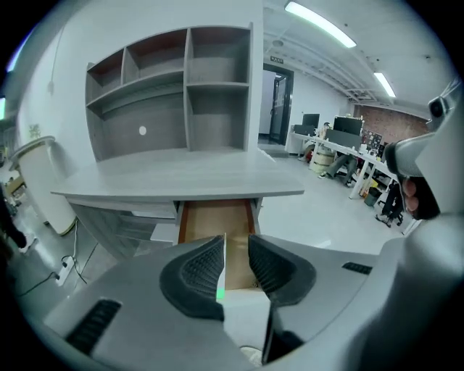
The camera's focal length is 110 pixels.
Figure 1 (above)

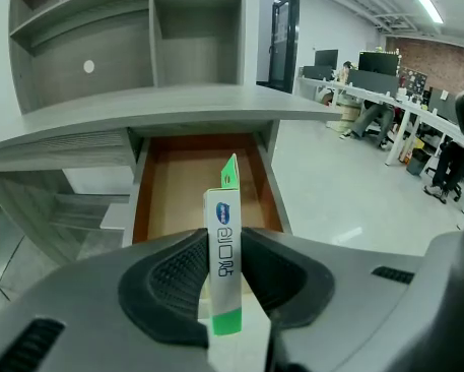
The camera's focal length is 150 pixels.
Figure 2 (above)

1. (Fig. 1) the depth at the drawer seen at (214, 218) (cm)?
30.3
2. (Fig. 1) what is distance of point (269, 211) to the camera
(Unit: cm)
120.0
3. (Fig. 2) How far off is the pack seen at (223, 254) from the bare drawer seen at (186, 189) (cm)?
15.7
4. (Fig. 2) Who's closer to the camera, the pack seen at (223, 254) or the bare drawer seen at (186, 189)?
pack
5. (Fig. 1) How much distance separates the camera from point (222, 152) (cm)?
44.2
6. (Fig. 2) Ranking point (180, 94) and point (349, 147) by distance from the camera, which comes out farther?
point (349, 147)
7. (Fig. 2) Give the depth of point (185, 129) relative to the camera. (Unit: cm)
21.5
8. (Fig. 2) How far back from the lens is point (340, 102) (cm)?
210.1
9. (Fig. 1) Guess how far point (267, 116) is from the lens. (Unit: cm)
361.5
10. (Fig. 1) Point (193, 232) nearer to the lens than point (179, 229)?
No
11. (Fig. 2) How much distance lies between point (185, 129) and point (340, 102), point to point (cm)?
301.8
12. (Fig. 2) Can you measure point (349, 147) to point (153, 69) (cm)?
246.3
